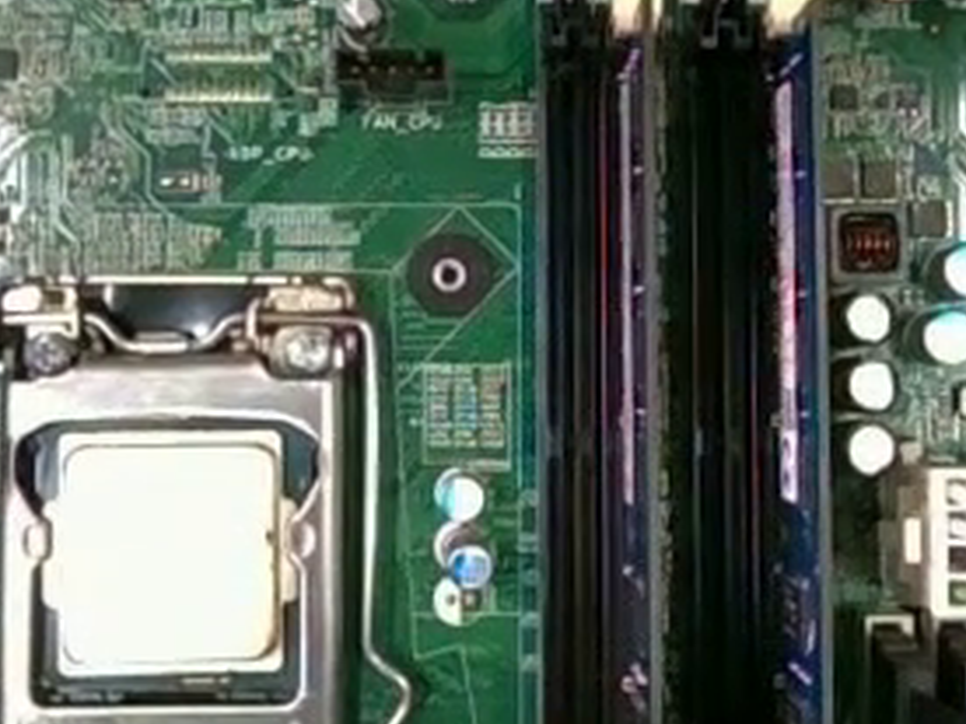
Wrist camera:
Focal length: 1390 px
(1) Moving the motherboard at (96,494) away from the photo's centre by pushing: which side is the pusher on, left or right?
Solution: Right
(2) Suppose the picture is rotated 270 degrees counterclockwise. Is the square silver processor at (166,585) then in the top or bottom half?
Solution: Top
